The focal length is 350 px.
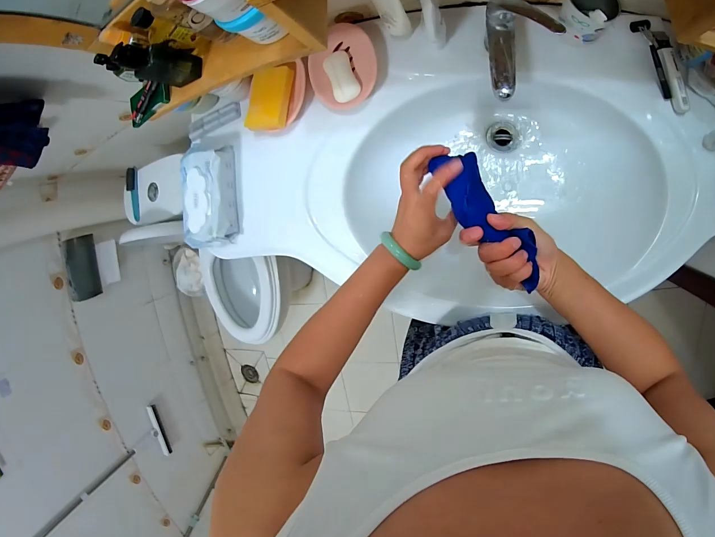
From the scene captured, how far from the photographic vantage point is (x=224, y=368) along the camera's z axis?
1.907 meters

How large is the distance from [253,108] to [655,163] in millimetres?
687

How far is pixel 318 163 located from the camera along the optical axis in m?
0.565

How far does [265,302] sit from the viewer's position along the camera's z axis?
4.122 feet

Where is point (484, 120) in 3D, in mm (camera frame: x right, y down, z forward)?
(233, -288, 593)

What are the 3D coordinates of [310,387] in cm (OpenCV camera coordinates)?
(-6.0, 14.1, 40.1)

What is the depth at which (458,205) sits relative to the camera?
366mm

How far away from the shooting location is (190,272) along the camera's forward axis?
61.64 inches

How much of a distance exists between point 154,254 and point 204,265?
0.446 m

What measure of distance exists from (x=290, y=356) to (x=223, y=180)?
356 mm

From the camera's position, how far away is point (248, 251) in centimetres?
66.3

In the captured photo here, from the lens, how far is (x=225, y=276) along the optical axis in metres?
1.387

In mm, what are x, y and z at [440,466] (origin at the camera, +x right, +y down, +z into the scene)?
(48, 124, 188)

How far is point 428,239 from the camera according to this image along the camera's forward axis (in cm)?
41.5

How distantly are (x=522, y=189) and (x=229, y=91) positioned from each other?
56.0cm

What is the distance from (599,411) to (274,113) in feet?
1.876

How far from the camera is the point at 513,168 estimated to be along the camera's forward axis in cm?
58.9

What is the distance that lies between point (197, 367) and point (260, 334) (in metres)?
0.713
